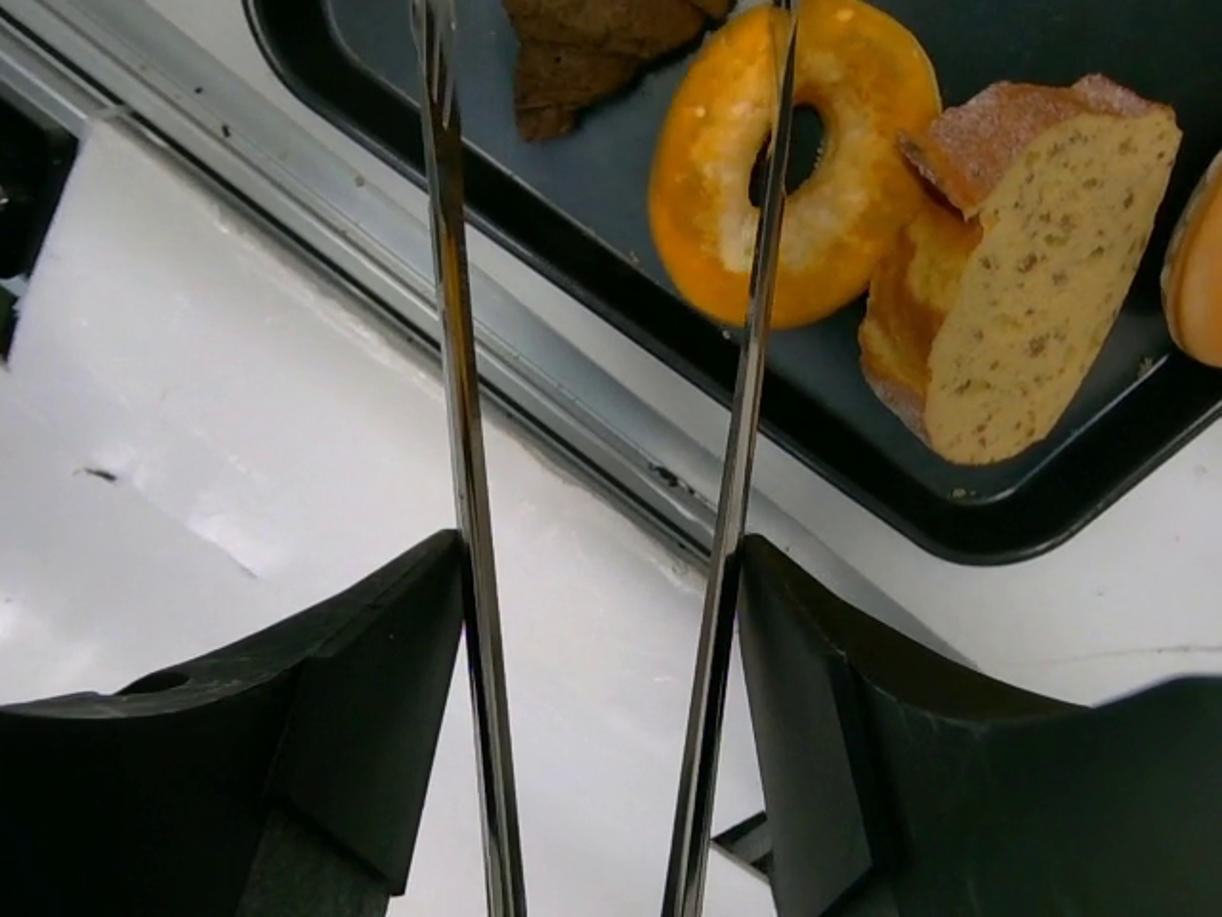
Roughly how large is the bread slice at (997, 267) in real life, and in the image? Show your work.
Actual size ≈ 10.9 cm
Edges: (935, 449), (1060, 88)
Size in the image = √((1060 − 935)² + (449 − 88)²) = 382 px
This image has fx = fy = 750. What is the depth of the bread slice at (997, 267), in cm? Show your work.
Distance from the camera = focal length × actual size ÷ size in the image = 750 × 10.9 ÷ 382 = 21.4 cm
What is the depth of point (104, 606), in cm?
38.3
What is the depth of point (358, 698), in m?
0.09
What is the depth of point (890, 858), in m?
0.07
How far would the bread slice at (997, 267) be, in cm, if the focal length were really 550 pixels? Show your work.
Distance from the camera = focal length × actual size ÷ size in the image = 550 × 10.9 ÷ 382 = 15.7 cm
